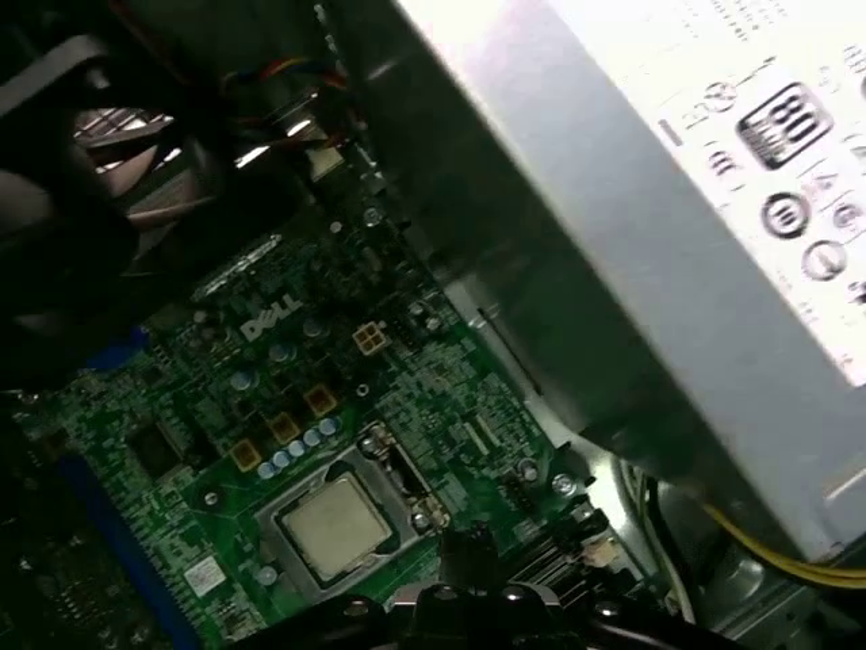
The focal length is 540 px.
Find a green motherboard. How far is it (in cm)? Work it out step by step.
Pixel: (311, 416)
Edge pixels: (153, 563), (474, 333)
Apparent size = sqrt((474 - 153)**2 + (563 - 333)**2) = 395 px
Real size ~ 16.0 cm
Depth = focal length * real size / apparent size = 540 * 16.0 / 395 = 21.9 cm
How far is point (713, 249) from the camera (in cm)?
7.5
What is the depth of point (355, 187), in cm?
22.0
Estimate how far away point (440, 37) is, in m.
0.079
